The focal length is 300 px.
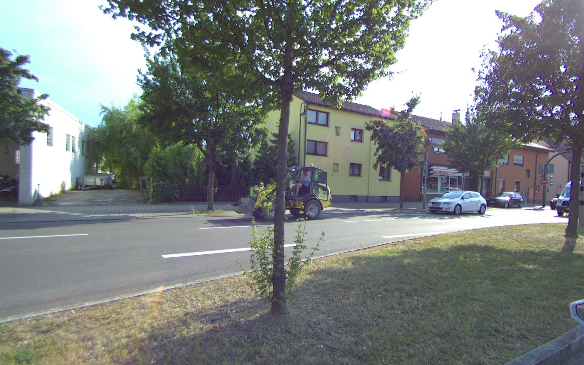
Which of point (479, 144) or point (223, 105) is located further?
point (479, 144)

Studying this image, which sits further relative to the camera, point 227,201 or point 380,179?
point 380,179

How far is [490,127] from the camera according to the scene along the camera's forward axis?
9399 millimetres

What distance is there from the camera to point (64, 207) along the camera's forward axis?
13.3 meters

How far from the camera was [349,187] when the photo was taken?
2443 cm

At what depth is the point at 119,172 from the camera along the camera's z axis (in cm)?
2461

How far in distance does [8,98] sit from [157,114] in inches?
196

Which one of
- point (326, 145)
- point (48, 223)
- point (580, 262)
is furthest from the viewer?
point (326, 145)

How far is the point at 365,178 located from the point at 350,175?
1749mm

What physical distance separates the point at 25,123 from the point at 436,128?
30.0m

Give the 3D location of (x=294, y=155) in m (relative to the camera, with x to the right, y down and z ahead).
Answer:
(0.03, -2.08, 22.34)

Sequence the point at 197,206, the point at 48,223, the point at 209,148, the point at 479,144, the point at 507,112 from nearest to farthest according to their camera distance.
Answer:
the point at 507,112 → the point at 48,223 → the point at 209,148 → the point at 197,206 → the point at 479,144

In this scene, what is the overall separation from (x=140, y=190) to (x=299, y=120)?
39.9 feet

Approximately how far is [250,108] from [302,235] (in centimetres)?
565

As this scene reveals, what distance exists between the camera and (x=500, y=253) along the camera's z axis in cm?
656

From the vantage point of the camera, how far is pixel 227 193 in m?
19.6

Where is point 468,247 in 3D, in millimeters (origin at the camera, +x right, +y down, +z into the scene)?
(4078, 1409, 7004)

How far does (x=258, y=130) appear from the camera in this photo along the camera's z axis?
51.5 ft

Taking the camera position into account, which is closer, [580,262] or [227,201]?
[580,262]

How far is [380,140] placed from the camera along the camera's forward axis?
19216 mm

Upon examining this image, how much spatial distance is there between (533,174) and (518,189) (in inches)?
163

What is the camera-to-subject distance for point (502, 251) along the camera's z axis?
6661 millimetres

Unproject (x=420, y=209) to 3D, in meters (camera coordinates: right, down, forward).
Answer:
(8.42, 1.58, 20.01)
